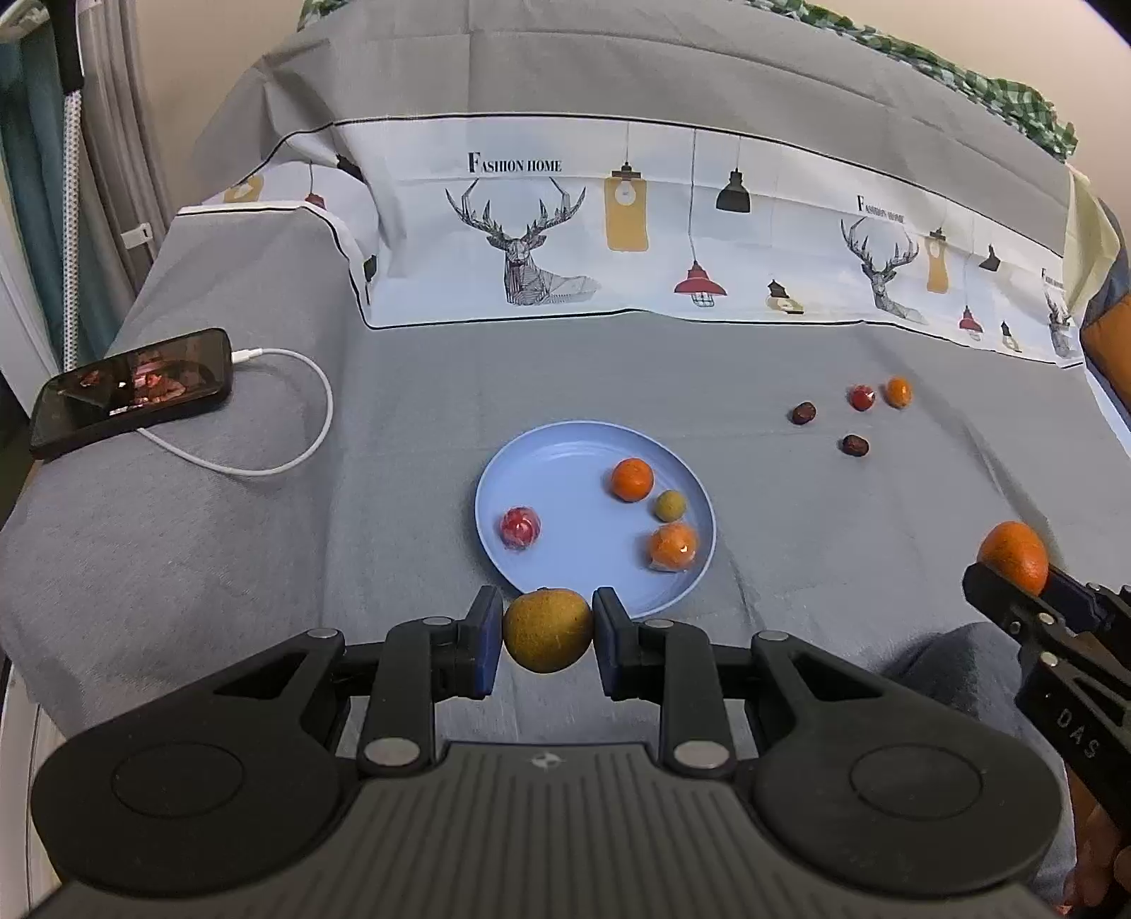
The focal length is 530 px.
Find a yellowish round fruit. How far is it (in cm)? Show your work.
Pixel: (548, 626)
Endpoints: (535, 591), (562, 669)
Apparent size = sqrt((562 - 535)^2 + (669 - 591)^2) = 83 px
Physical size ≈ 2.2 cm
Depth = focal length * physical size / apparent size = 530 * 2.2 / 83 = 14.0 cm
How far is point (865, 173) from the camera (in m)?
0.64
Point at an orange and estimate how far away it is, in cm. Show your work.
Pixel: (634, 480)
Endpoints: (632, 458), (632, 501)
Apparent size = 501 - 458 = 43 px
Physical size ≈ 3.7 cm
Depth = focal length * physical size / apparent size = 530 * 3.7 / 43 = 45.6 cm
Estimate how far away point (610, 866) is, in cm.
4.2
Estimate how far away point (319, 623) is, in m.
0.34
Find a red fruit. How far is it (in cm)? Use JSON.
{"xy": [520, 524], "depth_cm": 40.8}
